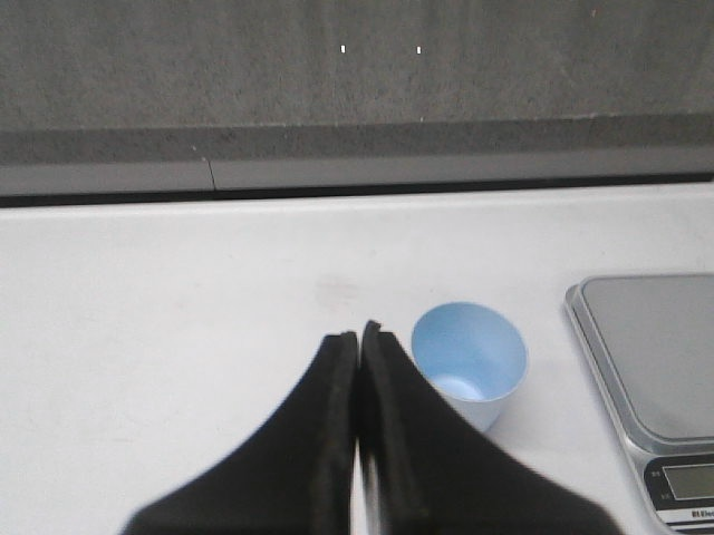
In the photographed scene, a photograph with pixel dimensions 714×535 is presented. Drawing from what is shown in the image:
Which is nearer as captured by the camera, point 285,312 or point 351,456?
point 351,456

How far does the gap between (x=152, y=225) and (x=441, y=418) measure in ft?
1.678

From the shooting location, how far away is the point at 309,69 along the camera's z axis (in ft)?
1.919

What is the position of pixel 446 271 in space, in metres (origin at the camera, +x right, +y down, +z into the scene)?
(0.082, 0.027, 0.507)

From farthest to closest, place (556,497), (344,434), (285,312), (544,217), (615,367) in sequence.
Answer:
(544,217) > (285,312) > (615,367) > (344,434) > (556,497)

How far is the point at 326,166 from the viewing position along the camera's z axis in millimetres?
556

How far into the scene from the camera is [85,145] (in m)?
0.510

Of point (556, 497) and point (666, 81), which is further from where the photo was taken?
point (666, 81)

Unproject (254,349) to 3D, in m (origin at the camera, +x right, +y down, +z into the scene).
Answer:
(-0.083, 0.086, 0.443)

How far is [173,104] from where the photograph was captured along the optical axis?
529 millimetres

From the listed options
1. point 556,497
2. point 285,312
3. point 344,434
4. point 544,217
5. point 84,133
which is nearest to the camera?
point 556,497

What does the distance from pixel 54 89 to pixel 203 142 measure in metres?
0.168

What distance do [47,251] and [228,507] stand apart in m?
0.535

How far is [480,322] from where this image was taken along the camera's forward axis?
1.261 feet

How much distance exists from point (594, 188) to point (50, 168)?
557 mm

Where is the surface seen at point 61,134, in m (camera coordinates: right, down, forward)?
(-0.268, -0.098, 0.499)

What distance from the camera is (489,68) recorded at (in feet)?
1.941

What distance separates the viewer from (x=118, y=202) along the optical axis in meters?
0.573

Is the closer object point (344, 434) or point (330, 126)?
point (344, 434)

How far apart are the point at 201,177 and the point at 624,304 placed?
40.6 centimetres

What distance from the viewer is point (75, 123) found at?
50.2 centimetres

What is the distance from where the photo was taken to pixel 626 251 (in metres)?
0.528

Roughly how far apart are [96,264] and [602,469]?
17.62 inches
